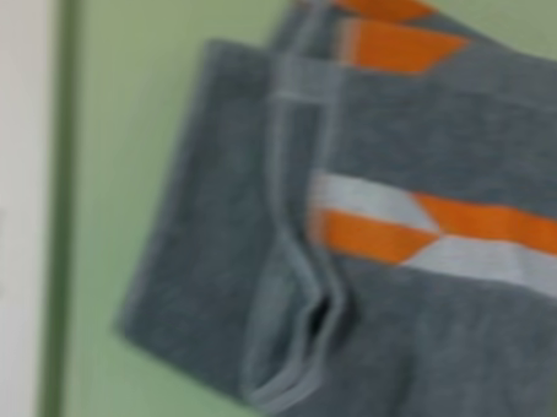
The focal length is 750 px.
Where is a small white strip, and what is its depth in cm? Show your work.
Location: (509, 263)
Edges: (496, 280), (505, 242)
Apparent size = √((505 − 496)² + (280 − 242)²) = 39 px
Real size ≈ 1.6 cm
Depth = focal length × real size / apparent size = 750 × 1.6 / 39 = 30.8 cm
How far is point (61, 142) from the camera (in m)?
0.316
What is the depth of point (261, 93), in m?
0.307
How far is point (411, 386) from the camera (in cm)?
29.9
